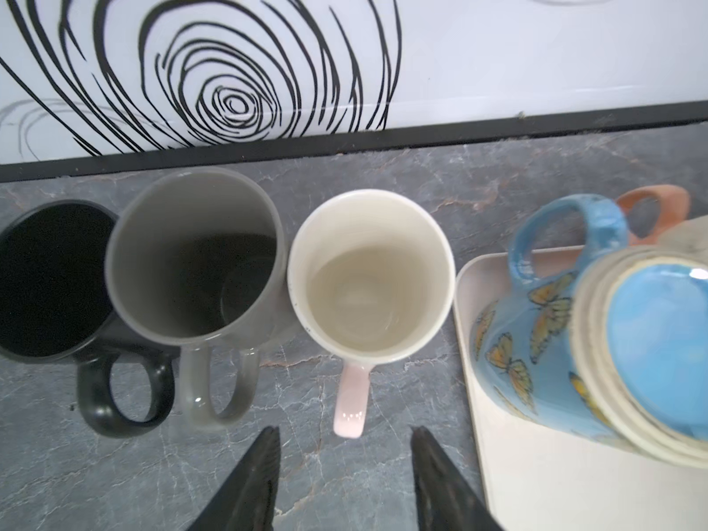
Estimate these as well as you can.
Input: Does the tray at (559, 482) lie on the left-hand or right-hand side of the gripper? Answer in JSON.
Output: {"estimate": "right"}
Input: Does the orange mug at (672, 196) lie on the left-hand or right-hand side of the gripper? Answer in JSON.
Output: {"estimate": "right"}
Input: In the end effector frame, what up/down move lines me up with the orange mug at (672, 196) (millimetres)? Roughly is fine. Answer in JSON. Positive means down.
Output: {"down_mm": -41}
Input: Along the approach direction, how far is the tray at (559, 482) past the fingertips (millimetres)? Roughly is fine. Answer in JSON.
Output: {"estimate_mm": 59}
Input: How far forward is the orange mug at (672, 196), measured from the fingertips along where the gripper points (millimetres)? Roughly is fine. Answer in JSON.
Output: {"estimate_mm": 133}
